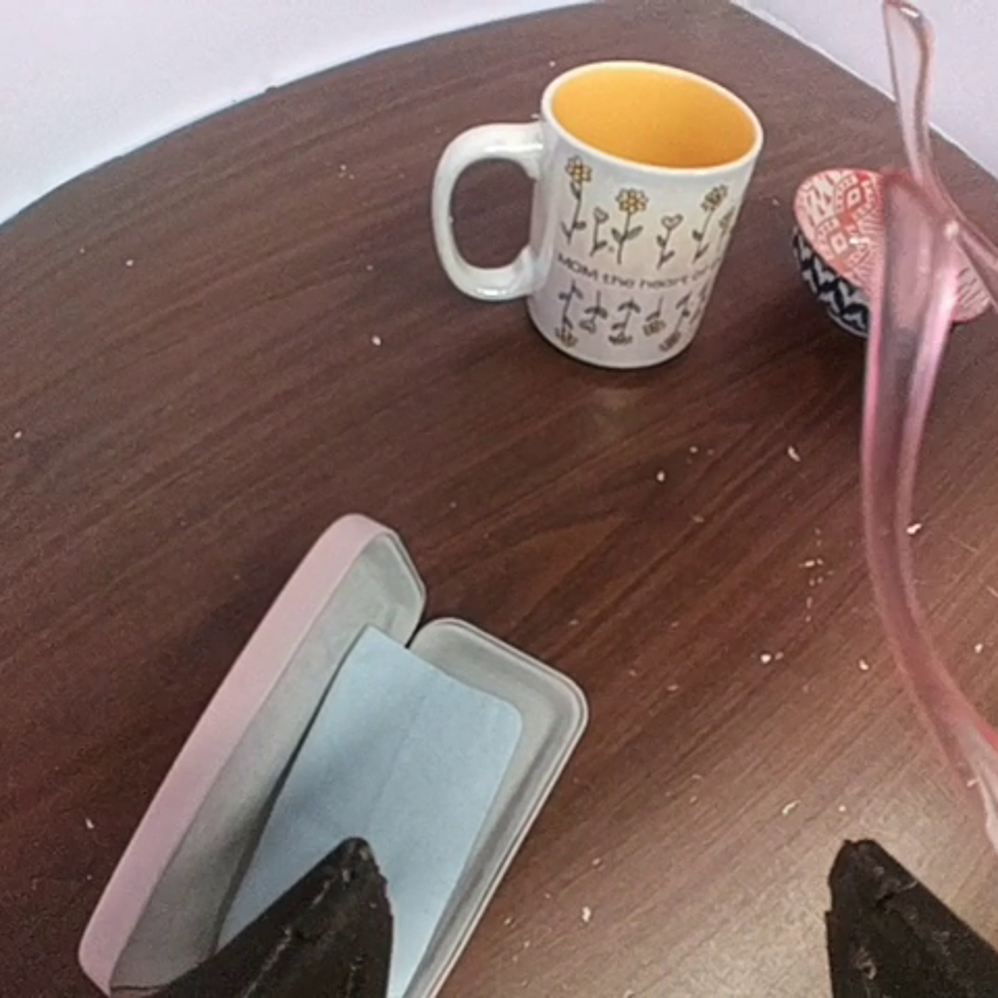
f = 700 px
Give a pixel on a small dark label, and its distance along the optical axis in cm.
not in this picture

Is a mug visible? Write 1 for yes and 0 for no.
1

